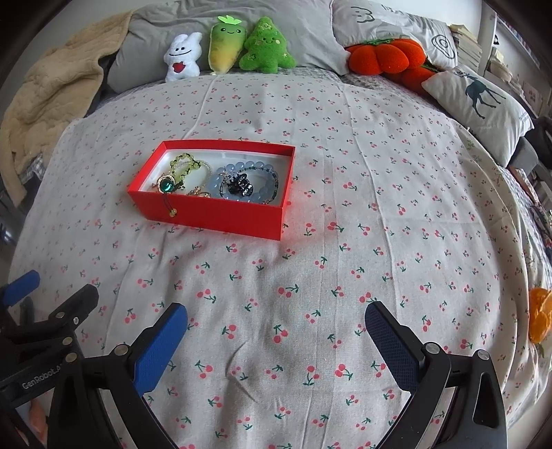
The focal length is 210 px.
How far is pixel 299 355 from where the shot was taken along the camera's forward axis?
160 mm

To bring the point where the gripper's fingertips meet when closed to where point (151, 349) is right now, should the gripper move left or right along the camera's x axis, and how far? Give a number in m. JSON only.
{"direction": "left", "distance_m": 0.050}

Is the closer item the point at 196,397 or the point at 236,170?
the point at 196,397

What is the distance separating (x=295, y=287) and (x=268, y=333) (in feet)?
0.162

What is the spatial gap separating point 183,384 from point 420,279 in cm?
26.1

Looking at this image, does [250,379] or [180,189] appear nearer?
[250,379]

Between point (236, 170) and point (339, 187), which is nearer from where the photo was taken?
point (236, 170)

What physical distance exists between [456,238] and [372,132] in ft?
0.810

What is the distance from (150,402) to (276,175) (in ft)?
0.850

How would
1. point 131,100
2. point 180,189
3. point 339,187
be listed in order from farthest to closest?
point 131,100, point 339,187, point 180,189

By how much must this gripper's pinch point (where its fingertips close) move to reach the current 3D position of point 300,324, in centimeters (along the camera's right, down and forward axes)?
(1.9, 3.5, 4.9)

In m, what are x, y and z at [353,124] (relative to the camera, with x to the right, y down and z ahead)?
(0.144, -0.225, 0.342)

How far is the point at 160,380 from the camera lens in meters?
0.139

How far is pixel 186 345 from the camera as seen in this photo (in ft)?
0.530

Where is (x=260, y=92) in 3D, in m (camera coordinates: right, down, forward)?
(-0.034, -0.301, 0.346)

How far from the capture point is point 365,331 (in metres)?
0.174

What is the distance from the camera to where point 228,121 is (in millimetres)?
330

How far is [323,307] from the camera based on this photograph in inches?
7.30

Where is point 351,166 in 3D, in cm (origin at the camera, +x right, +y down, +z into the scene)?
(10.6, -11.0, 27.9)

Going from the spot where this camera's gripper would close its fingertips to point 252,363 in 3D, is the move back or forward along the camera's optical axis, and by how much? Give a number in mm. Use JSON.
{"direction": "forward", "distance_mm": 28}

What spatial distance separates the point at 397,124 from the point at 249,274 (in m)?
0.415

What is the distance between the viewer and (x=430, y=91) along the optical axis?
439 mm

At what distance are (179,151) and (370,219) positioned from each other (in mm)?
256

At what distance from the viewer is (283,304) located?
18.8 centimetres

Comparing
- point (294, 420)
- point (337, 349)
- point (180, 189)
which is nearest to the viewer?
point (294, 420)

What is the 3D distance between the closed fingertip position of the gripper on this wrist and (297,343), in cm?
6.4

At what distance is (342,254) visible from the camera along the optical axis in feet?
0.692
